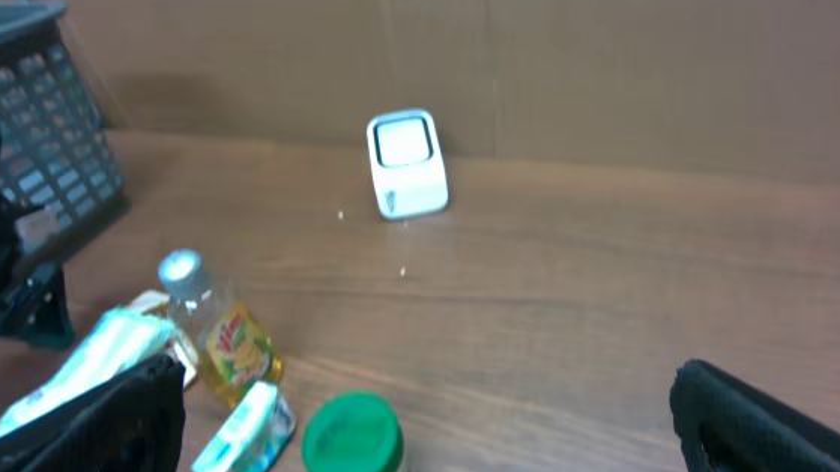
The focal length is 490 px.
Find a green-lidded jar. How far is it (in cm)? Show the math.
Location: (352, 445)
Edge pixels: (304, 433), (401, 433)
Size in the image = 401 - 304 = 97 px
Real size ≈ 6.7 cm
Distance = focal length × real size / size in the image = 490 × 6.7 / 97 = 33.8 cm
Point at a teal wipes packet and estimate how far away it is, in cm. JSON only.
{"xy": [239, 454], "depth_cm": 36.3}
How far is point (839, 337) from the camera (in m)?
0.425
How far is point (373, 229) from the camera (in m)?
0.619
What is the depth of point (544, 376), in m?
0.431
